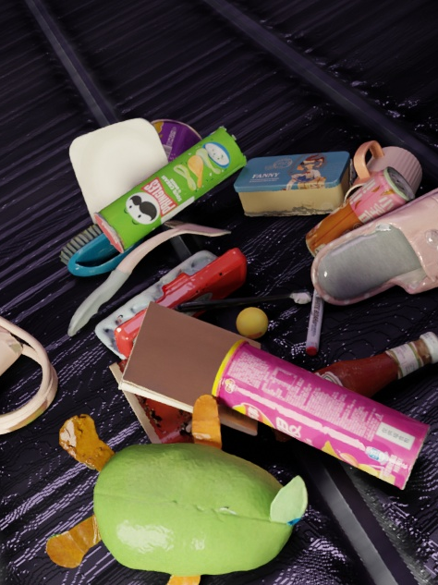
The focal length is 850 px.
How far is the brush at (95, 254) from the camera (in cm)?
129.1
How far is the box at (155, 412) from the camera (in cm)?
94.9
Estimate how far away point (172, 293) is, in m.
1.072
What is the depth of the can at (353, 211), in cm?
110.2
